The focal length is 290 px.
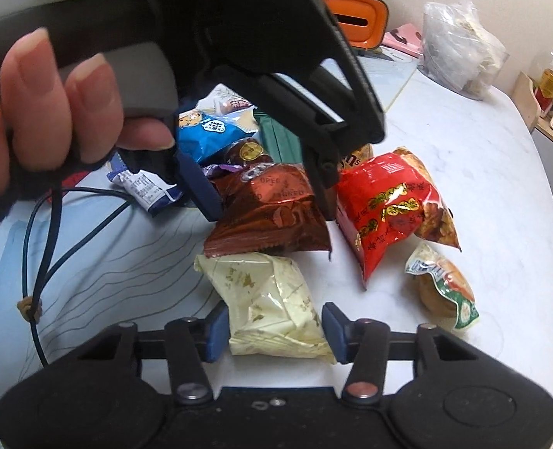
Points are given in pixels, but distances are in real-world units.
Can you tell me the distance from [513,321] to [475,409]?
21.3 centimetres

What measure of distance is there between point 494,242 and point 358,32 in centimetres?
50.5

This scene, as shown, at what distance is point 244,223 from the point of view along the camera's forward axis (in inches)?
6.09

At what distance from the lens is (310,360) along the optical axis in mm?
157

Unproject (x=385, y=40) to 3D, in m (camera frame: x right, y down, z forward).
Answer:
(0.311, -0.541, 0.672)

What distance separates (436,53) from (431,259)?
0.560m

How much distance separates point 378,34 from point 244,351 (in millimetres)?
644

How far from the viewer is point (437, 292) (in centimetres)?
16.2

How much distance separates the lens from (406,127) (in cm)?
34.3

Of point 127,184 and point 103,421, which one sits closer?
point 103,421

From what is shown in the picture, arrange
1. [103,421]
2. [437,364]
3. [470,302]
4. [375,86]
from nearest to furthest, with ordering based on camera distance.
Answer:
1. [103,421]
2. [437,364]
3. [470,302]
4. [375,86]

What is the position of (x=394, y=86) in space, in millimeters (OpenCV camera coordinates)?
(209, -251, 444)

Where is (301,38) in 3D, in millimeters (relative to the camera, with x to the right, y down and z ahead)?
(9, -67, 88)

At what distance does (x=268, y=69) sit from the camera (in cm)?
10.0

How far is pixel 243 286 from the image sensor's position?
0.439 ft

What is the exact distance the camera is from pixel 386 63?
1.758 ft

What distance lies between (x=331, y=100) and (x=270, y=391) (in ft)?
0.361

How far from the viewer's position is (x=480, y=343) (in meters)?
0.163

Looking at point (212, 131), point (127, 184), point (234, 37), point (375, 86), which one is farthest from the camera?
point (375, 86)

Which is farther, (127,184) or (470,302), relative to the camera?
(127,184)

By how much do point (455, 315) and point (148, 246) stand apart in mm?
221

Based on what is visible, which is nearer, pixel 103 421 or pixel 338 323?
pixel 103 421

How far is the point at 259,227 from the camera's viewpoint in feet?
0.506
